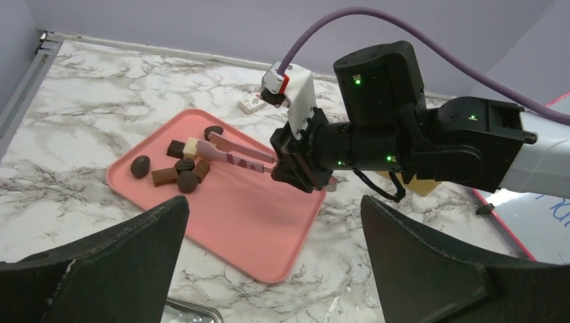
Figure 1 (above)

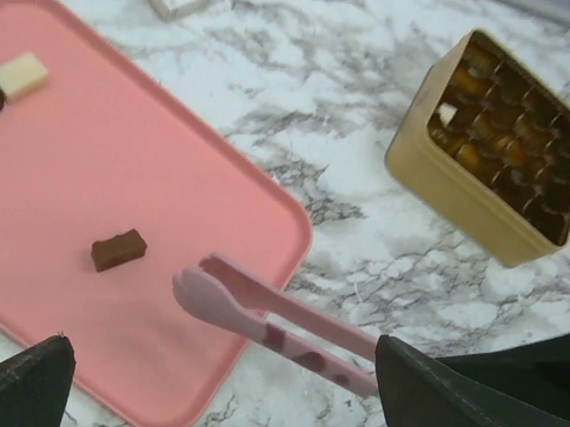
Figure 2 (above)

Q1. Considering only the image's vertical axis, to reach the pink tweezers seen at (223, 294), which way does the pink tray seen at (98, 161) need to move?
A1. down

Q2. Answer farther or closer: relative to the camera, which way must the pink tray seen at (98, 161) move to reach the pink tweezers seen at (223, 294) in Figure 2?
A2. closer

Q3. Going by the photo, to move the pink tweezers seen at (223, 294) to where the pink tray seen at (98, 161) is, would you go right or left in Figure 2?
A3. left

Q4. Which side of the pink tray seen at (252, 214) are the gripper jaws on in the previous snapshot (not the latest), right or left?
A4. right

